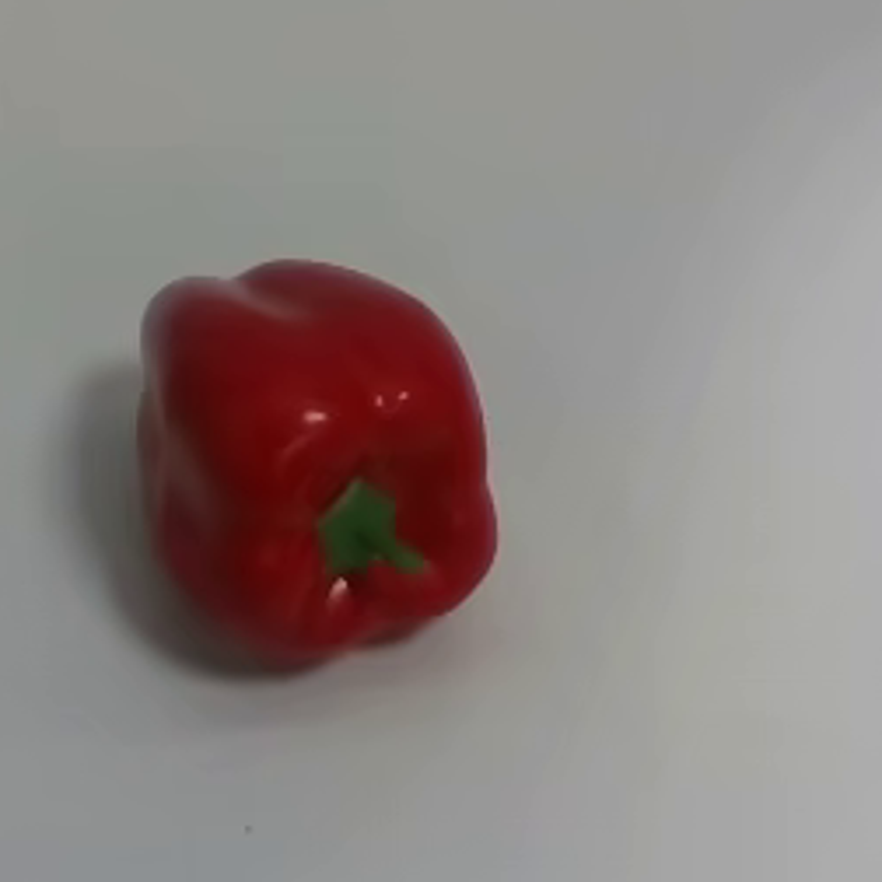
width (the lobed red pepper at 309,432) (mm) = 72
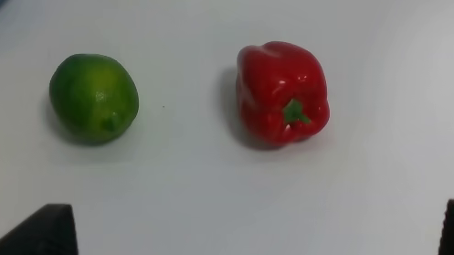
width (the lime at 91,90) (mm) = 73
